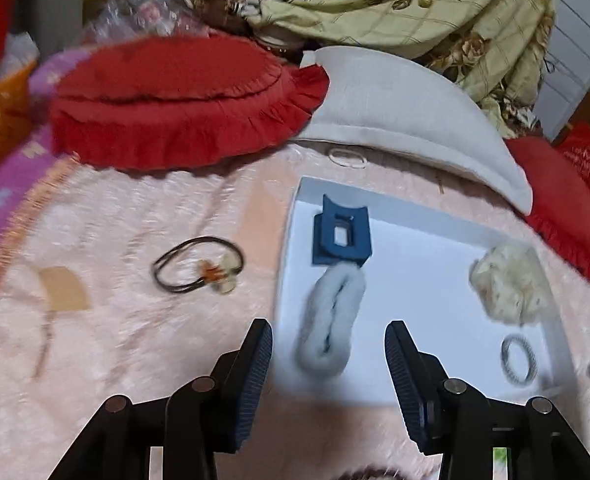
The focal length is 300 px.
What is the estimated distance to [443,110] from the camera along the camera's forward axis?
36.9 cm

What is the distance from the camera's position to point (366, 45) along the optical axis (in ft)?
2.06

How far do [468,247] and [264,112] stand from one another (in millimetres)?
294

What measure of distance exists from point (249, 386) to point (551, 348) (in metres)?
0.38

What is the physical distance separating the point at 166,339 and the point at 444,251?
300mm

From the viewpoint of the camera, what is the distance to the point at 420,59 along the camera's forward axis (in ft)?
2.43

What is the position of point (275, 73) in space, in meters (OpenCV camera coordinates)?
(-0.029, -0.211, 0.345)

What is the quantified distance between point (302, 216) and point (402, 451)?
0.23 metres

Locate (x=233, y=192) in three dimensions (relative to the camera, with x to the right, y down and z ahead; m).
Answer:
(-0.061, -0.046, 0.292)

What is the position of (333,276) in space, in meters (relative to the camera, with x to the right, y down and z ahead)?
(0.027, 0.026, 0.210)

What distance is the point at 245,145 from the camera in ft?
0.98

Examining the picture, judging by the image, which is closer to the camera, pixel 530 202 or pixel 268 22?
pixel 530 202

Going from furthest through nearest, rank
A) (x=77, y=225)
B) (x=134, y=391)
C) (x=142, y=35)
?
1. (x=142, y=35)
2. (x=77, y=225)
3. (x=134, y=391)

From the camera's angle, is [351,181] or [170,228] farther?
[351,181]

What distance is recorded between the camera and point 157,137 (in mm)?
276

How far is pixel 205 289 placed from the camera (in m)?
0.23

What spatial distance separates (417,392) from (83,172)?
380mm

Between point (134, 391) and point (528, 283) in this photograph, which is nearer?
point (134, 391)

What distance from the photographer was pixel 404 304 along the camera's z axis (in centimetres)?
26.5

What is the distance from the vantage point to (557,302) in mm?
314

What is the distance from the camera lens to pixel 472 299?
0.28 m

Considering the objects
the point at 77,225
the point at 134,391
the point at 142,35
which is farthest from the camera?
the point at 142,35

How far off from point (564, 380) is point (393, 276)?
0.834ft
